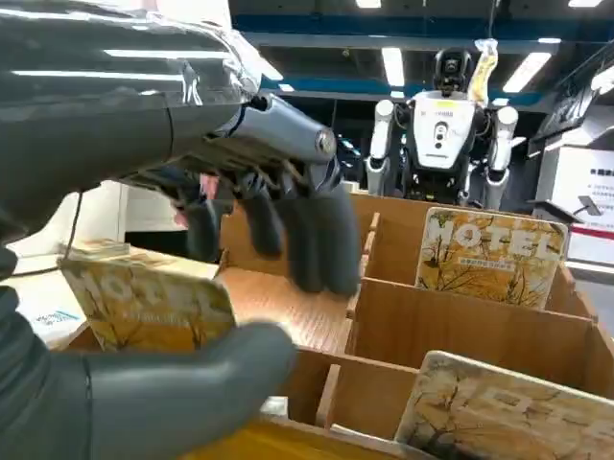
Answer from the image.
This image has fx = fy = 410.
From the camera, how far is the spot at pixel column 436, row 162?
(A) 1263 mm
(B) 817 mm
(C) 1951 mm
(D) 3014 mm
=> C
Give me the direct distance from the spot at pixel column 436, row 162 to the spot at pixel column 476, row 226.
(A) 250 mm
(B) 960 mm
(C) 1883 mm
(D) 490 mm
=> C
What is the depth value of the spot at pixel column 516, row 176?
(A) 1624 mm
(B) 6443 mm
(C) 3235 mm
=> B
Checking: how far is the spot at pixel column 499, row 230 from my camera right now?
(A) 173 mm
(B) 274 mm
=> A
The spot at pixel column 474, row 65 — depth?
(A) 2015 mm
(B) 1301 mm
=> A
Determine whether the spot at pixel column 541, row 348 is positioned at a distance of less than 300 mm from the camera.
(A) Yes
(B) No
=> A
